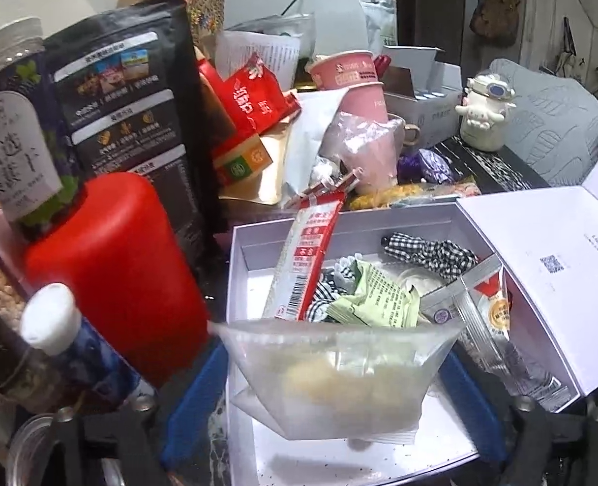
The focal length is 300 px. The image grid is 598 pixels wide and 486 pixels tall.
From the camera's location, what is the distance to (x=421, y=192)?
28.5 centimetres

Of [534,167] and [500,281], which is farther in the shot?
[534,167]

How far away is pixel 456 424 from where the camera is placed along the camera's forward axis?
167 millimetres

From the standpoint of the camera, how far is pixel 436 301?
0.629ft

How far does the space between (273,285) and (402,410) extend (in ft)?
0.549

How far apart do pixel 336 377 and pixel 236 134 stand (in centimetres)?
22.3

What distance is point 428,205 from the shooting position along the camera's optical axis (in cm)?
27.7

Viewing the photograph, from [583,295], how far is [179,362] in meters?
0.320

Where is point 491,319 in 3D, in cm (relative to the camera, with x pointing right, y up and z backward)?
(11.7, -4.7, -15.3)

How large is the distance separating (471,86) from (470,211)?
1.235 ft

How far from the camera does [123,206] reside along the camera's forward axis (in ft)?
0.468

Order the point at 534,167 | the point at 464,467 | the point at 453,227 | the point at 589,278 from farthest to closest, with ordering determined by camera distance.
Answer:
the point at 534,167 → the point at 453,227 → the point at 589,278 → the point at 464,467

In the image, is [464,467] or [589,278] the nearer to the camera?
[464,467]

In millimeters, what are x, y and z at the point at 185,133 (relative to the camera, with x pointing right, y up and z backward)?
(-97, 92, -232)

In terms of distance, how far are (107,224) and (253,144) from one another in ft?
0.530

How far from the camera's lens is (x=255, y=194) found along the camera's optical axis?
0.964ft

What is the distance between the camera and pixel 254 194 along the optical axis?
11.54 inches

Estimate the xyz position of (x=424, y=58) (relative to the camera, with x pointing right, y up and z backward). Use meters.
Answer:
(0.240, 0.376, -0.486)

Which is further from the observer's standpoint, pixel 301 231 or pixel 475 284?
pixel 301 231

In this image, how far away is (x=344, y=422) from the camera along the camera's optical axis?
0.308 feet

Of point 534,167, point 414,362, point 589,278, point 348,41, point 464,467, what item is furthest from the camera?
point 348,41

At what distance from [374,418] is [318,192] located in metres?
0.224

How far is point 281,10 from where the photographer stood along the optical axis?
0.675 metres
